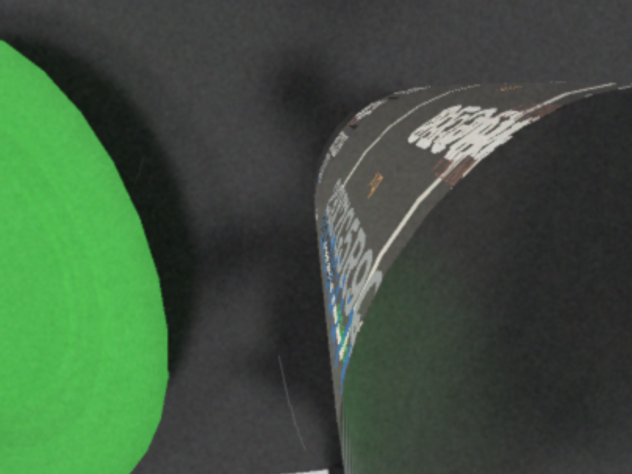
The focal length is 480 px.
Q1. How far is the point at (313, 420) from me, looking through this camera? Roughly is fine. Answer in a sentence.
A1. The range from the camera to the point at (313, 420) is 5 inches.

Q2. In terms of depth, which comes first from the camera: the point at (277, 108) or the bottle at (585, 363)? Answer in a sentence.
A2. When the point at (277, 108) and the bottle at (585, 363) are compared by distance to the camera, the closer is the bottle at (585, 363).

Q3. Checking: how far is the point at (301, 154) from my camera right now? Roughly is fine. Answer in a sentence.
A3. The camera's distance to the point at (301, 154) comes out to 5 inches.

Q4. Determine whether the point at (99, 396) is located at a distance greater than 2 inches from the camera.
A4. Yes.

Q5. From the bottle at (585, 363), how far is the point at (301, 154)? Roughly is fine. Answer in a sentence.
A5. The estimated distance from the point at (301, 154) to the bottle at (585, 363) is 4 inches.

